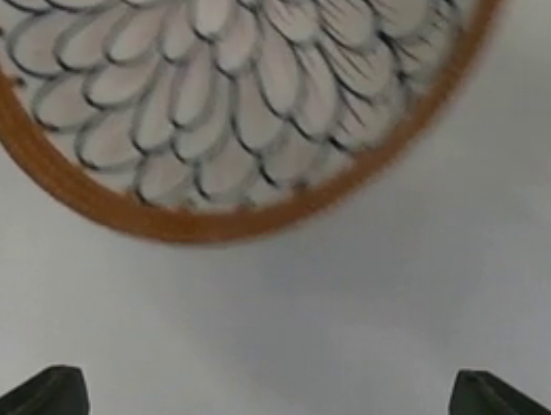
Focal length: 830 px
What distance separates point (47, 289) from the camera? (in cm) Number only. 32.7
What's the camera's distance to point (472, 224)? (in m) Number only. 0.254
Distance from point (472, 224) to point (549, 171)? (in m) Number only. 0.028
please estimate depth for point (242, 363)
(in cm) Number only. 29.0
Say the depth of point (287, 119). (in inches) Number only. 10.5
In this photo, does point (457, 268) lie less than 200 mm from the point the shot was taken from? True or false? false
